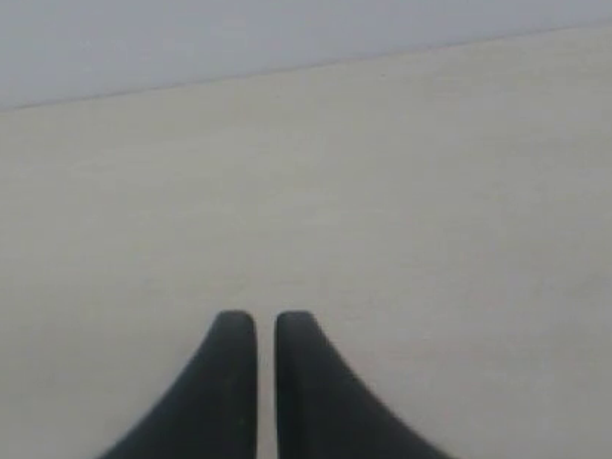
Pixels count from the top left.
**Question:** Where along the depth axis is the spot at [134, 256], counting from the camera?
**Answer:** ~46.0 cm

**Question:** Which of these two is further from the camera: the spot at [120, 126], the spot at [350, 302]?
**Answer:** the spot at [120, 126]

**Question:** Please tell me the depth of the spot at [27, 298] as seen from the camera.
**Answer:** ~43.7 cm

